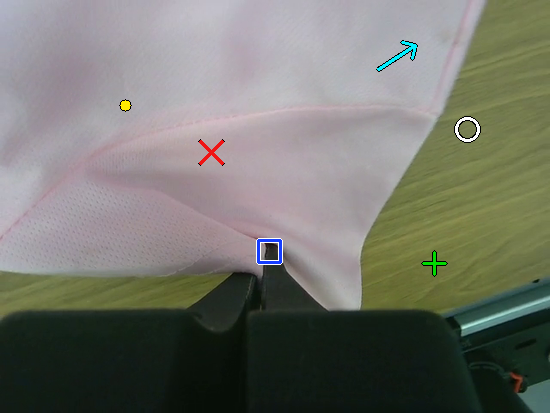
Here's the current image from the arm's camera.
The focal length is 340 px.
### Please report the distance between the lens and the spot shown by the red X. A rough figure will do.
13 cm

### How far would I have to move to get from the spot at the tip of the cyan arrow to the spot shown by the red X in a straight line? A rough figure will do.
9 cm

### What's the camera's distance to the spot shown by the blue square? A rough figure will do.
13 cm

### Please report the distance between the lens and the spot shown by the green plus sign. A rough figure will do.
19 cm

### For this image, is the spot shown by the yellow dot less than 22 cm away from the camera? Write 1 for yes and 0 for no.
1

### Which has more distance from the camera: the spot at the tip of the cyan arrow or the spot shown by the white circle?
the spot shown by the white circle

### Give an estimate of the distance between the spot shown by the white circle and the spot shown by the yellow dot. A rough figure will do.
15 cm

